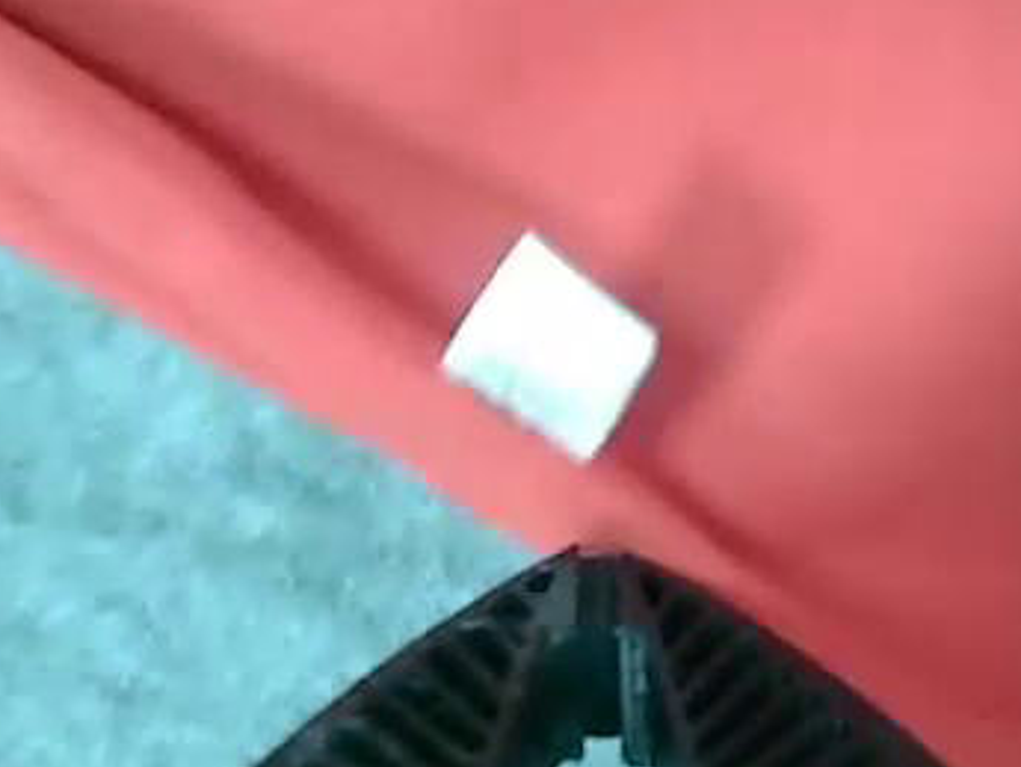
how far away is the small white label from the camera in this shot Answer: 5.4in
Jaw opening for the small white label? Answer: 0.7in
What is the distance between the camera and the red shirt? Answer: 4.8in
